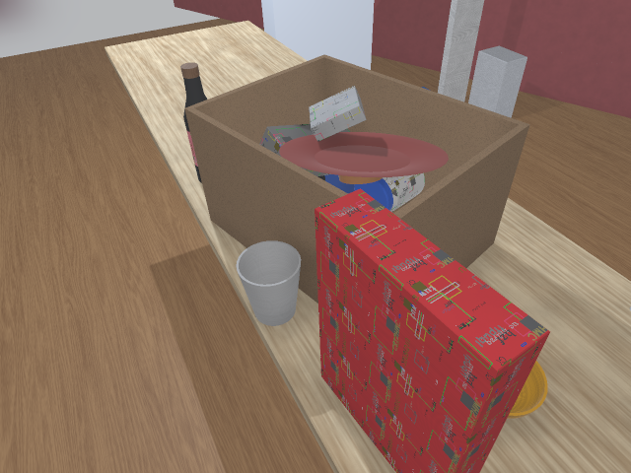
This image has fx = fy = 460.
### Tell me how far into the scene the cup located at 267,271 sits, measured from the camera. (Unit: inches) Format: JSON
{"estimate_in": 26.5}

### Estimate the real-world distance between the box located at 336,113 and the cup located at 267,271. (Unit: inches) Format: JSON
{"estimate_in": 10.6}

### How far back from the lens is the point at 398,259? (Unit: inches) Format: JSON
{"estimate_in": 14.1}

### Roughly how far is the point at 589,232 from the plate located at 364,155 in the actual scene? (Unit: inches) Format: JSON
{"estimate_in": 74.1}

### Which is nearer in depth, the plate located at 364,155 or the point at 330,18? Format: JSON
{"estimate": "plate located at 364,155"}

### Of the point at 449,448 and the point at 478,131, which lies nearer to the camera? Format: JSON
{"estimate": "point at 449,448"}

